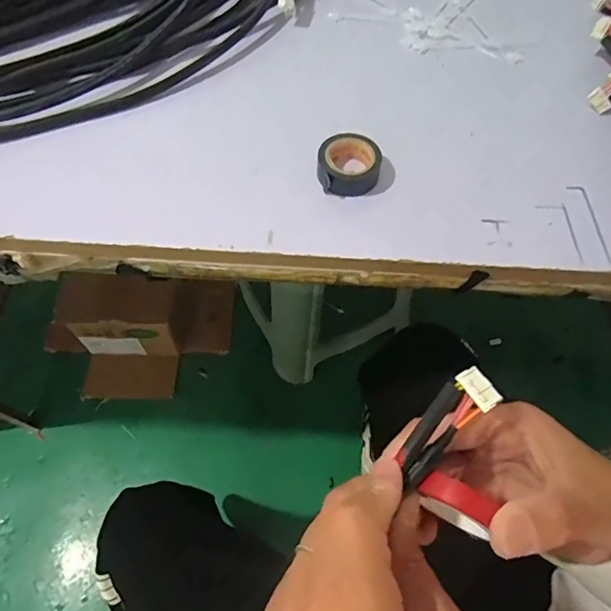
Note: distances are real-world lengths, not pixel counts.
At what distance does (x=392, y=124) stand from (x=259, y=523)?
2.671ft

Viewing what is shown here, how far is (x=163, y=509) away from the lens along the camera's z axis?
0.592 m

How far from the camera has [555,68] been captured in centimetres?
42.2

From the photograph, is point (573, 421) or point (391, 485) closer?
point (391, 485)

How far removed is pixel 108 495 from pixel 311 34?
3.051 ft

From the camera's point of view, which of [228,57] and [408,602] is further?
[228,57]

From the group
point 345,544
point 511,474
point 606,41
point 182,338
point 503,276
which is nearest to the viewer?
point 345,544

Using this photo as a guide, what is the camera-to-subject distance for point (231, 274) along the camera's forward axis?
347 millimetres

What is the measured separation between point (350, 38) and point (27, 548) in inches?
41.25

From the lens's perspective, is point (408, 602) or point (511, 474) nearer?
point (408, 602)

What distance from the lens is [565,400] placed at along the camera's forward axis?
1.106 meters

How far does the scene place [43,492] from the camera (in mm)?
990

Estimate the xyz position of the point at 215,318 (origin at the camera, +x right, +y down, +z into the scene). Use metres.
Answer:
(-0.206, 0.030, 1.090)

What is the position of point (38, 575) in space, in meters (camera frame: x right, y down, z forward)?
(-0.505, 0.511, 0.902)

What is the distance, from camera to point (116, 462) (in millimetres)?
1016

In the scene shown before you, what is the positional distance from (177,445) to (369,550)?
3.051 feet

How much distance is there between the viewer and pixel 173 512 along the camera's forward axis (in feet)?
1.949

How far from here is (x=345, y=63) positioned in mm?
473

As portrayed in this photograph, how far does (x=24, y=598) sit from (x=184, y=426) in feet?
1.355

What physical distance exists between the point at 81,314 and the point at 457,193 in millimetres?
836

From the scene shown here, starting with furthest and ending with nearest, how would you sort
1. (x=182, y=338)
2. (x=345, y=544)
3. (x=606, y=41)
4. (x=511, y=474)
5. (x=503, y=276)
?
(x=182, y=338) → (x=606, y=41) → (x=503, y=276) → (x=511, y=474) → (x=345, y=544)

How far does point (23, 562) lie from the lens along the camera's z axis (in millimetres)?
916

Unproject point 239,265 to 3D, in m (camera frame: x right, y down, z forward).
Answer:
(-0.047, -0.028, 0.340)
